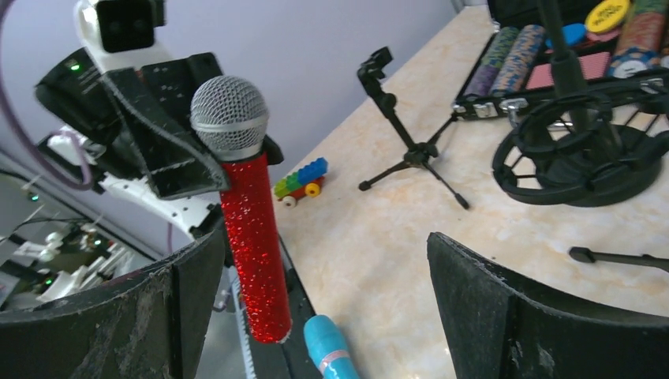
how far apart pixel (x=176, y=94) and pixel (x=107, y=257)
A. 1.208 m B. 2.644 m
A. 1.208 m
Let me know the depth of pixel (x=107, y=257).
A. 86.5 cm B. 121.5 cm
B. 121.5 cm
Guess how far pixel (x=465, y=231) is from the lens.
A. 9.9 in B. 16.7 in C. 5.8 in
B. 16.7 in
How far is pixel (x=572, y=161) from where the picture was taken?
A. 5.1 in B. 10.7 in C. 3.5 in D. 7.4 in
D. 7.4 in
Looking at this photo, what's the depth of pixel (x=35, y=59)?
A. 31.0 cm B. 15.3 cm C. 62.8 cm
C. 62.8 cm
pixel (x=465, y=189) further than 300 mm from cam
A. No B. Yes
B. Yes
